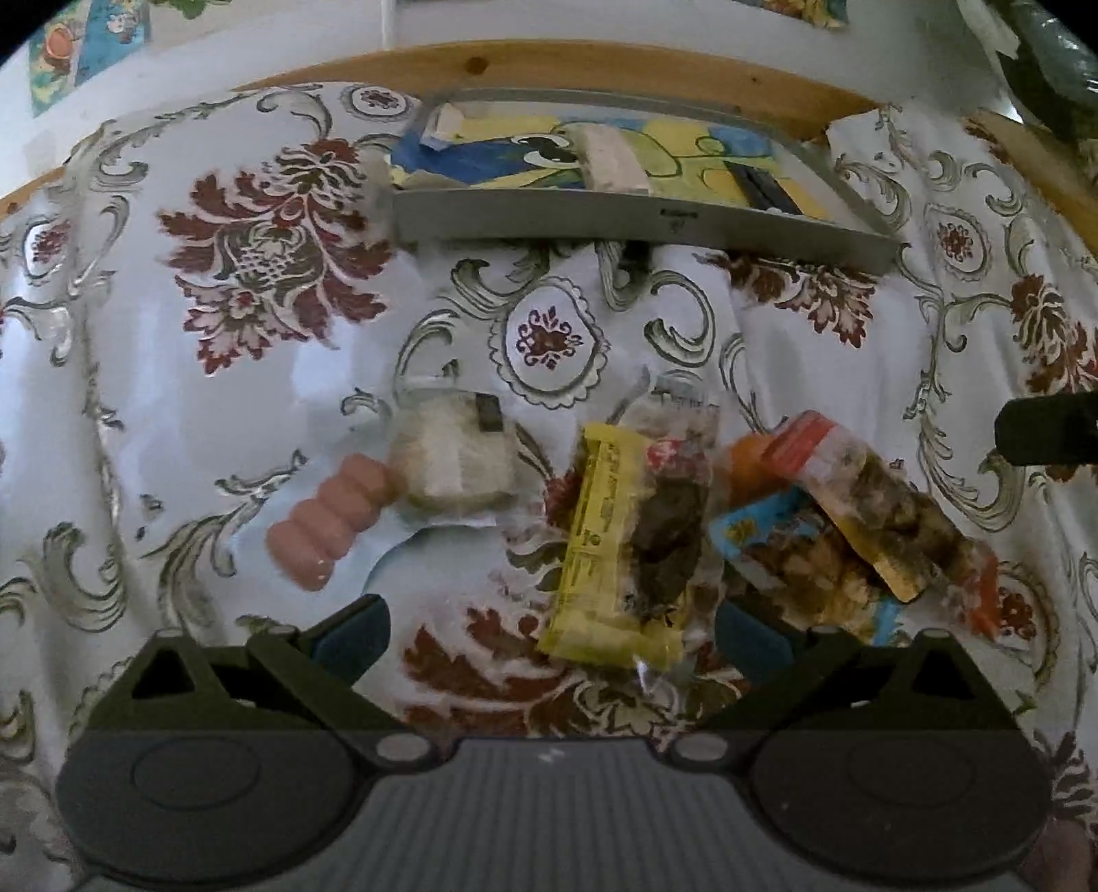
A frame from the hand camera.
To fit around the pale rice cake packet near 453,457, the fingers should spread 5.1 cm.
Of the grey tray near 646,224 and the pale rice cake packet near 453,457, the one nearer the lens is the pale rice cake packet.
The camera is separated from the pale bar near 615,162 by 29.6 cm.
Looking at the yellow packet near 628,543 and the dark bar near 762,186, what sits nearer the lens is the yellow packet.
